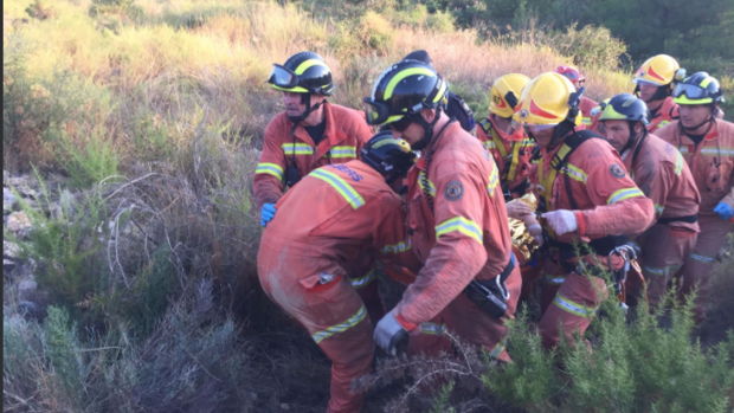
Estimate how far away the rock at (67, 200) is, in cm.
423.8
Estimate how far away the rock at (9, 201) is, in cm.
597.7
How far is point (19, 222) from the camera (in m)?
5.547
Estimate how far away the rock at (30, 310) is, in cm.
401.6
